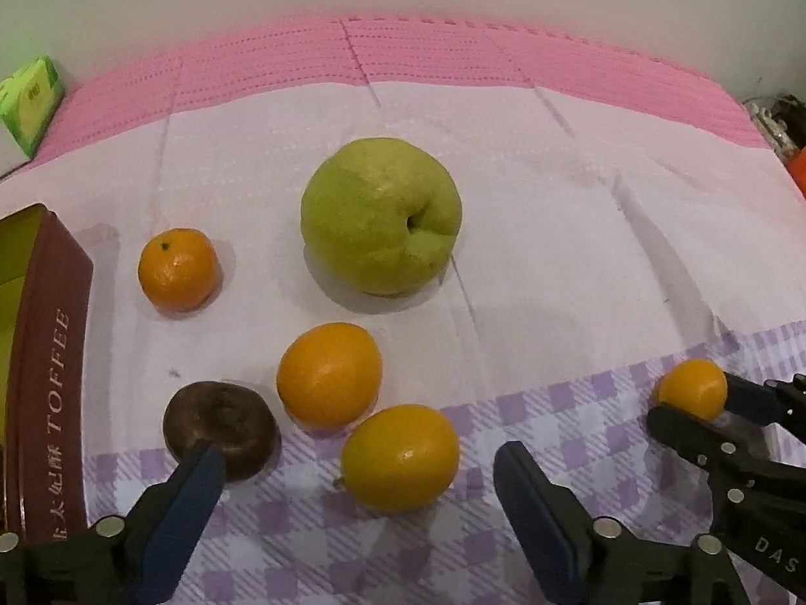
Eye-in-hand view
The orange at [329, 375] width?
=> about 38 millimeters
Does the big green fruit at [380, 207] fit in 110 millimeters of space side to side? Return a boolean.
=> true
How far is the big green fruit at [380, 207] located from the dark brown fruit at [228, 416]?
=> about 91 millimeters
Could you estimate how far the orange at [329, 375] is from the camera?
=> about 132 millimeters
